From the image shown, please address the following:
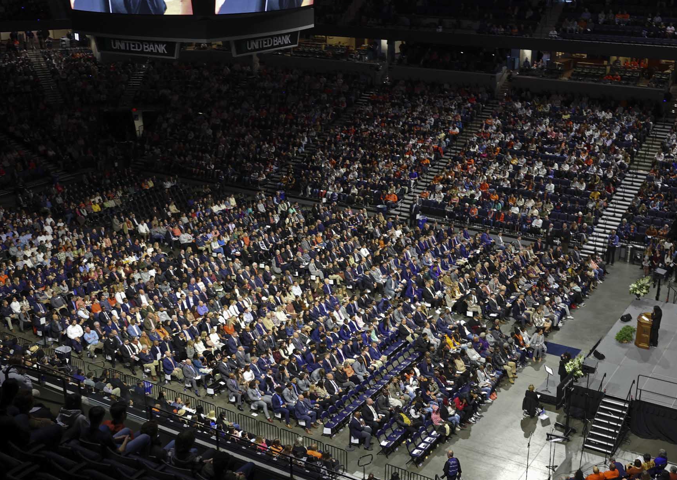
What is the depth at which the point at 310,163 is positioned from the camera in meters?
40.4

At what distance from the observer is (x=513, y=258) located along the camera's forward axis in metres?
29.0

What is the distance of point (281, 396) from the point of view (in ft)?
67.4

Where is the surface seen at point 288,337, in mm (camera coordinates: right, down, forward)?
(-1463, 2849, 23398)

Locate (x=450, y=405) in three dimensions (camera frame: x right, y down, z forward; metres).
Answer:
(2.86, 4.24, 20.44)

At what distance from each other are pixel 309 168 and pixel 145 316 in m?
17.4

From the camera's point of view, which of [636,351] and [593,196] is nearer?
[636,351]

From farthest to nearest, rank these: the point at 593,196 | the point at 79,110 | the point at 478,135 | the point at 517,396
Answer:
the point at 79,110 → the point at 478,135 → the point at 593,196 → the point at 517,396

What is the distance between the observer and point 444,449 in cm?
1987

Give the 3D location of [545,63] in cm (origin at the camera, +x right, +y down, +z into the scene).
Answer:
(1156, -984, 4455)

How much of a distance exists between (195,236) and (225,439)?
67.7 feet

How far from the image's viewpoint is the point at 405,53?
160ft

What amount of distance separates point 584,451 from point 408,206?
1828 centimetres

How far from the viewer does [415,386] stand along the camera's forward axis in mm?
21031

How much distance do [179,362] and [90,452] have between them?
13110 millimetres

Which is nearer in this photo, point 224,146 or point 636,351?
point 636,351

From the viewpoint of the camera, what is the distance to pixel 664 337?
24101 millimetres

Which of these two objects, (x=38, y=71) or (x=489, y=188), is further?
(x=38, y=71)

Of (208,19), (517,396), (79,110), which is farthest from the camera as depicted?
(79,110)

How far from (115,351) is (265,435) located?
18.3 ft

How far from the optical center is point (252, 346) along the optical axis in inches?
892

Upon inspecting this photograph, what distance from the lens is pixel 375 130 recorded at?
138 ft

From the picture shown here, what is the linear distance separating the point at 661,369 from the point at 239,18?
18.5m
